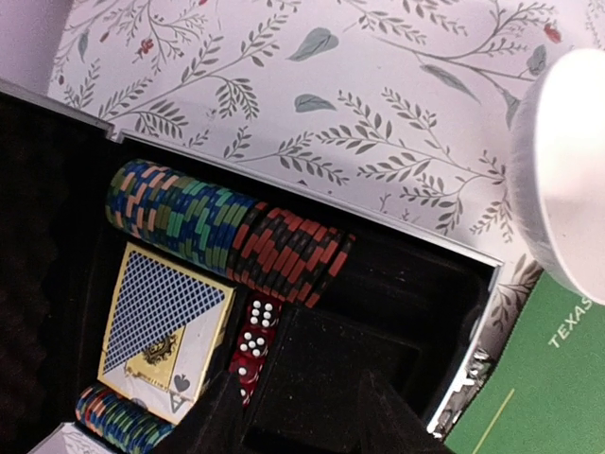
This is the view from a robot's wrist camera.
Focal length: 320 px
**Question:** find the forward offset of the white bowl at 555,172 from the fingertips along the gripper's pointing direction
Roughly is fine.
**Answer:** Roughly 8 cm ahead of the tips.

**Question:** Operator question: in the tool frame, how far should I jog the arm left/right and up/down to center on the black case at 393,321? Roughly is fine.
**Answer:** Move 5 cm to the right and 3 cm down.

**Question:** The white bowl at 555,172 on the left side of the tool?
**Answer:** No.

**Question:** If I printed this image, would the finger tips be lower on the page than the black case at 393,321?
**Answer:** Yes.

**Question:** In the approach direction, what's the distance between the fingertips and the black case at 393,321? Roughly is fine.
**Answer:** Still 6 cm.

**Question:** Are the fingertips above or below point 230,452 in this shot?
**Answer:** In the shot, the fingertips are above point 230,452.

